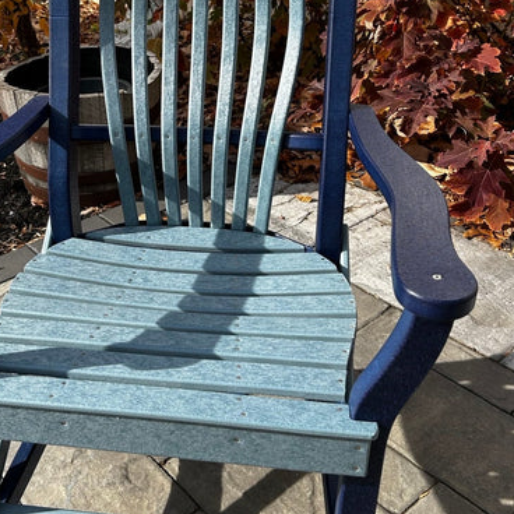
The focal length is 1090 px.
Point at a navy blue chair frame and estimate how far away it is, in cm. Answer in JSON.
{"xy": [390, 169], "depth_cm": 138.1}
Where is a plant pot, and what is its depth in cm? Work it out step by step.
Pixel: (88, 113)
Edges: (45, 206), (94, 46)
Size in pixels = √((94 - 45)² + (206 - 46)²) = 167 px
True size ≈ 36.9 cm
Depth = focal length × true size / size in pixels = 1090 × 36.9 / 167 = 240.8 cm
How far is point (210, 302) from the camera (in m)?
1.47
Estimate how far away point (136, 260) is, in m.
1.57
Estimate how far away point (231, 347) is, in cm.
136.9
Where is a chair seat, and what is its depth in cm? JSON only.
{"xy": [172, 352], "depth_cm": 136.1}
